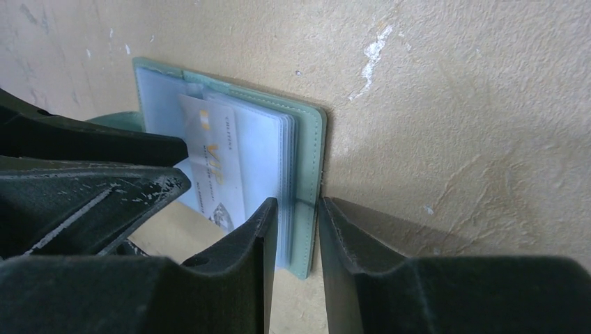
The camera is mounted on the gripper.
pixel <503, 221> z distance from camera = 10 centimetres
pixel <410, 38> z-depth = 10 centimetres
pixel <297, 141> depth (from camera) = 14 centimetres
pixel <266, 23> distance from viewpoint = 13 centimetres
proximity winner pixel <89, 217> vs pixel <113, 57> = pixel <89, 217>
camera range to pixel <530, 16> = 8 centimetres
